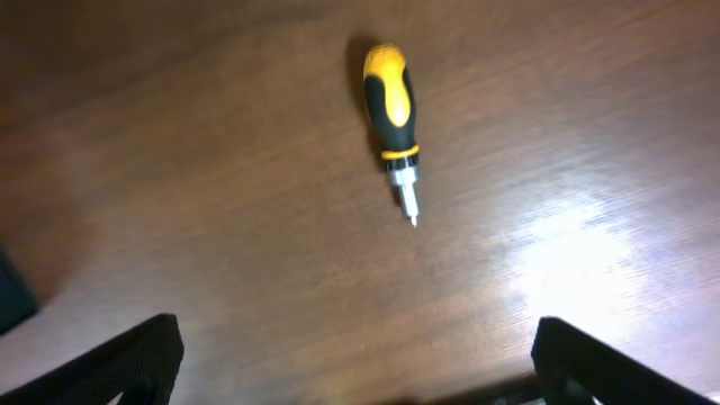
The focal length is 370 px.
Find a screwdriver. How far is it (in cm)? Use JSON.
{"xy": [386, 77], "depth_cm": 21.1}
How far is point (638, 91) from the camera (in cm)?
23.3
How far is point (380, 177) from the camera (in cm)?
25.7
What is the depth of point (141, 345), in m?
0.078
